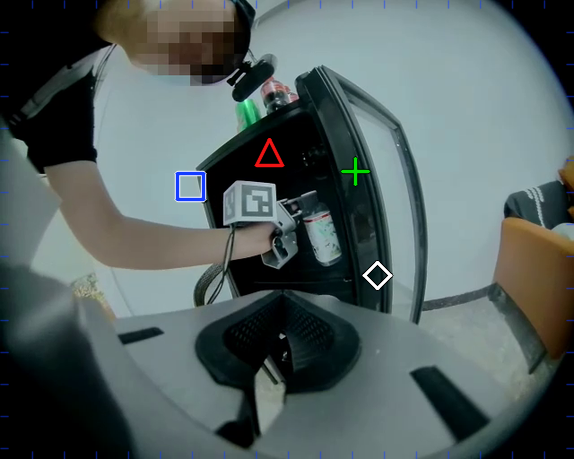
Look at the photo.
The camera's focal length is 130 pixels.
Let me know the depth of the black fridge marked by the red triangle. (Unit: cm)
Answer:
31.9
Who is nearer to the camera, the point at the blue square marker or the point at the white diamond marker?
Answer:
point at the white diamond marker
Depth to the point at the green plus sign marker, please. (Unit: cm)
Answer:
14.9
